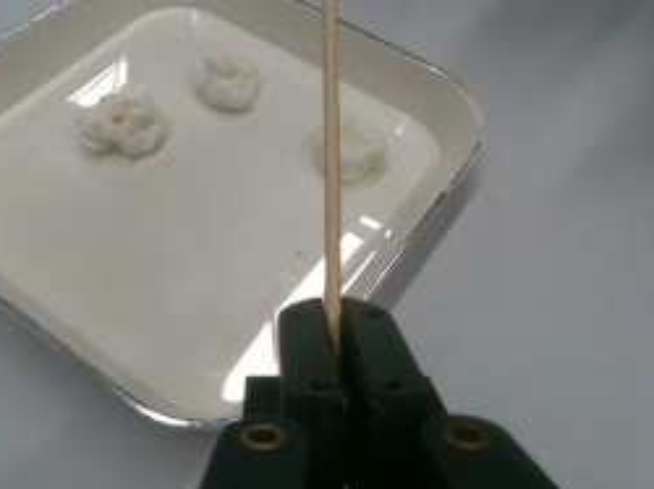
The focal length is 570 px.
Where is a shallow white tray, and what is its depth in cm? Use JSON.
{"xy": [147, 254], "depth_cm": 17.2}
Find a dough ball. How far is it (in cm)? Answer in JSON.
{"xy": [121, 121], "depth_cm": 18.3}
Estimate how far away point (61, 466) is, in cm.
14.3
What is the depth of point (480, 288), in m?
0.174
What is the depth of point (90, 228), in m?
0.176
